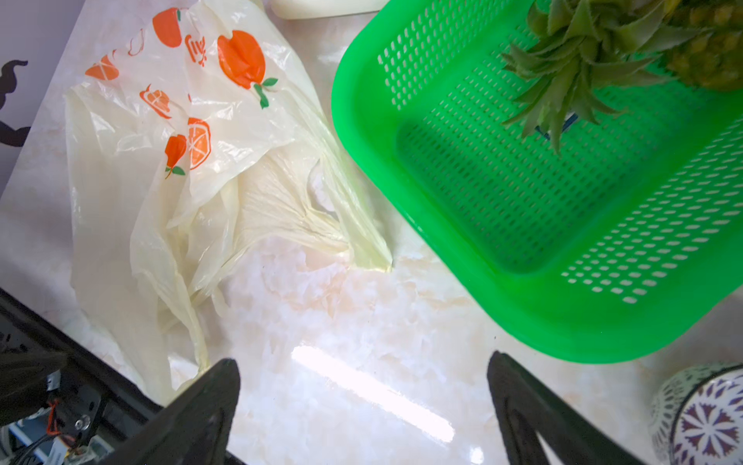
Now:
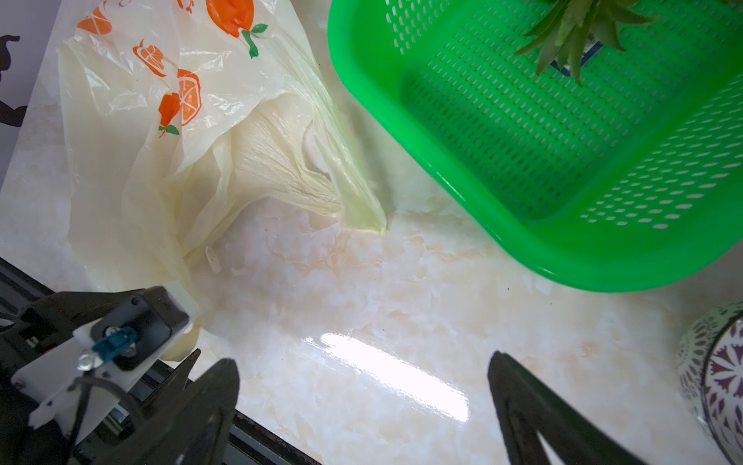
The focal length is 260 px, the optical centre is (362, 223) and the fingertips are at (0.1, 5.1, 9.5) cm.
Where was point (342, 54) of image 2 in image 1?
[344, 119]
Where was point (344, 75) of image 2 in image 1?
[344, 138]
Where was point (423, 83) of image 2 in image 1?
[418, 135]
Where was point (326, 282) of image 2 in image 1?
[320, 322]
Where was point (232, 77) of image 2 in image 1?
[242, 125]
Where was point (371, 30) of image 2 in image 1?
[370, 94]
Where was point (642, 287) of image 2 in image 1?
[612, 360]
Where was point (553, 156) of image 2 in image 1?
[537, 213]
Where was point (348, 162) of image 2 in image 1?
[354, 205]
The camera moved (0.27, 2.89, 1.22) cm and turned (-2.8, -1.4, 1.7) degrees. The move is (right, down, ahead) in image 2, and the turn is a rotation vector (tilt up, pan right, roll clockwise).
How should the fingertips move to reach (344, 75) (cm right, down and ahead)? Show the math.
Same point in image 1: (344, 138)
Lens distortion: small
With the camera's turn undone = (344, 138) rotated by (2.8, 1.4, -1.7) degrees = (347, 124)
Shift in y = 124 - 75 = 49 px
Pixels from centre = 124 - 223 = -99 px
Depth = (focal length * move down - pixels from centre * move ahead) / shift = (260 * 2.89 - (-99) * 1.22) / 49 = (751.4 - (-120.78)) / 49 = 872.18 / 49 = 17.8 cm
Right of the camera: about -1.2 cm
Down from the camera: about -9.4 cm
Offset = (right, down, depth) - fingertips = (-1.2, -9.4, 17.8) - (0.1, 5.1, 9.5) = (-1.3, -14.5, 8.3) cm
Between the fingers? no
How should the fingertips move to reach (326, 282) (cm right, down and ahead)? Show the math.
Same point in image 1: (320, 322)
Lens distortion: small, but non-square pixels can throw off triangulation
Estimated depth: about 27.4 cm
Right of the camera: about -3.9 cm
Down from the camera: about 5.7 cm
Offset = (right, down, depth) - fingertips = (-3.9, 5.7, 27.4) - (0.1, 5.1, 9.5) = (-4.0, 0.6, 17.9) cm
Between the fingers? no
